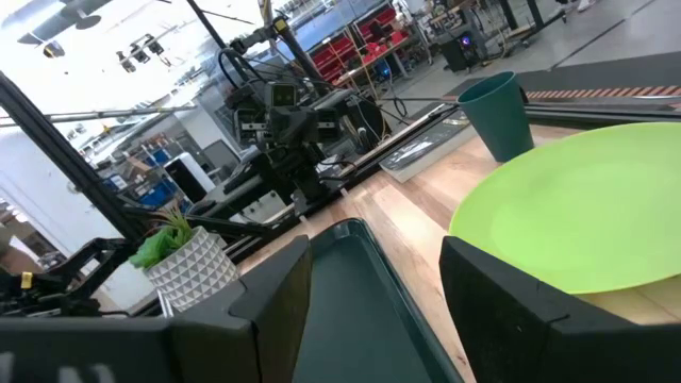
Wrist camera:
<question>How far in the gripper's pointing direction does the plate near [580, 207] lie beyond the fingertips?
(1) 0.21m (2) 0.92m (3) 0.44m (4) 1.92m</question>
<answer>1</answer>
<question>Would you need to slide right to line up with the plate?
(1) Yes (2) No</question>
<answer>1</answer>
<question>Compute the lateral displacement of the cup from the center of the fingertips.
(1) 0.20m right (2) 0.20m left</question>
<answer>1</answer>
<question>What is the forward (approach-axis) distance from the jaw tips to the cup?
(1) 0.20m (2) 0.37m</question>
<answer>2</answer>
